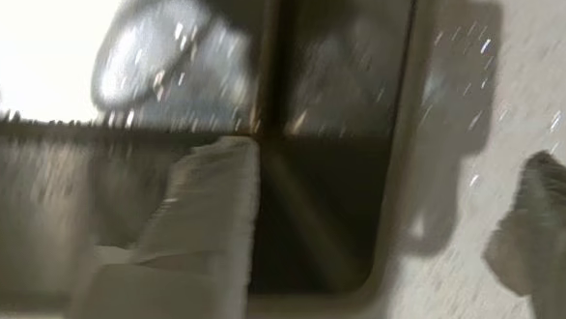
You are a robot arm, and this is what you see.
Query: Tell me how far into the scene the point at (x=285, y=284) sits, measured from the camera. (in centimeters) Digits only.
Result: 26.5
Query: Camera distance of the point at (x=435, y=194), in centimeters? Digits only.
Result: 25.8
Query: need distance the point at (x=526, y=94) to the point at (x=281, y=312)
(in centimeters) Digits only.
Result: 13.7
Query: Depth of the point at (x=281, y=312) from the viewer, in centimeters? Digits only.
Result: 25.9
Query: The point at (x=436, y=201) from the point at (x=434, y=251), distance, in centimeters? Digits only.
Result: 2.3
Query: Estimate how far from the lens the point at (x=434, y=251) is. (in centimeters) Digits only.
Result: 26.3
